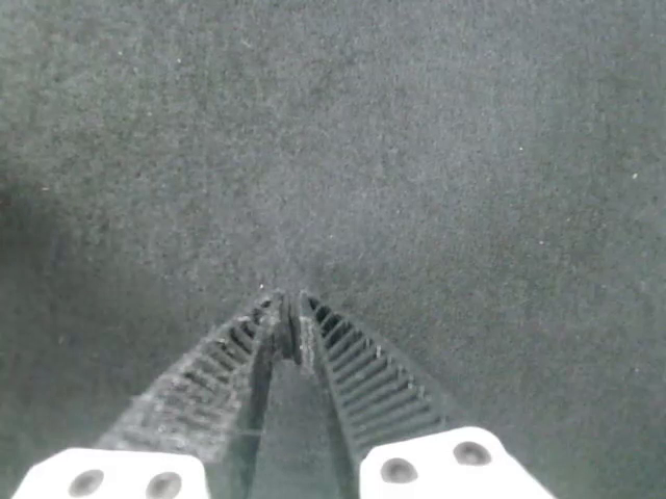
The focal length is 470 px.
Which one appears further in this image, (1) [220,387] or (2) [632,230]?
(2) [632,230]

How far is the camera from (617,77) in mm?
143

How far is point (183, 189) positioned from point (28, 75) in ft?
0.184

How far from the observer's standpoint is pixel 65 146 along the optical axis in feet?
0.453

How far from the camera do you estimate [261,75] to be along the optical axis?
14.0 cm

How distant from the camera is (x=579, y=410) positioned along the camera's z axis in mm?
140

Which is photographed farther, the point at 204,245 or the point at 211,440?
the point at 204,245

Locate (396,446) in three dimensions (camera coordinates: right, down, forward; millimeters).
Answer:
(12, 34, 78)

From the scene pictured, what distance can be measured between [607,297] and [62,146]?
0.166 metres

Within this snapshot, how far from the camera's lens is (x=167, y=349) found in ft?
0.452

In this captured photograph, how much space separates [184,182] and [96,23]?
2.10 inches

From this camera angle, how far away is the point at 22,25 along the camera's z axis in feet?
0.454

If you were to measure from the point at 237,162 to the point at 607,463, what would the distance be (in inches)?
5.56

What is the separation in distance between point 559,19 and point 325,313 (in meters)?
0.113

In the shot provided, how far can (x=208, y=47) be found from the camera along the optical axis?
5.49 inches

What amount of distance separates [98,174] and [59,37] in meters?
0.042

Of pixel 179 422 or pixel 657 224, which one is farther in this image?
pixel 657 224

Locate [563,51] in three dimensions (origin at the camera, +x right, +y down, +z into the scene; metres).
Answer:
(0.071, -0.057, 0.142)

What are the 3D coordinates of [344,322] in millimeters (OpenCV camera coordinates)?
(4, 19, 114)

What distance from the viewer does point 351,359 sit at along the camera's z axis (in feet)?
0.340

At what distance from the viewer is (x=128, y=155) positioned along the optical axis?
0.455 ft
